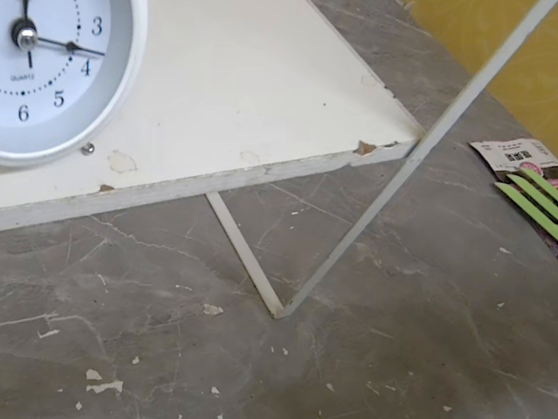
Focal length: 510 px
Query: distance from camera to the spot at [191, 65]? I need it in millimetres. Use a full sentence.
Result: The range from the camera to the spot at [191, 65] is 252 mm.
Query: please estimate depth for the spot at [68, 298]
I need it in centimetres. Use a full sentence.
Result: The spot at [68, 298] lies at roughly 31.9 cm from the camera.
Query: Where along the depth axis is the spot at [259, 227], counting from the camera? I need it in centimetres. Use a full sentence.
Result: The range from the camera to the spot at [259, 227] is 44.0 cm.
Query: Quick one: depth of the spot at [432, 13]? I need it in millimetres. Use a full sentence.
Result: In this image, the depth of the spot at [432, 13] is roughly 885 mm.
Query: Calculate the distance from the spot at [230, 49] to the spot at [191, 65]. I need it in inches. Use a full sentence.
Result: A string stretched from the spot at [230, 49] to the spot at [191, 65] would measure 1.1 in.
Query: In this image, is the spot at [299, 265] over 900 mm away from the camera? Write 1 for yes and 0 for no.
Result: 0
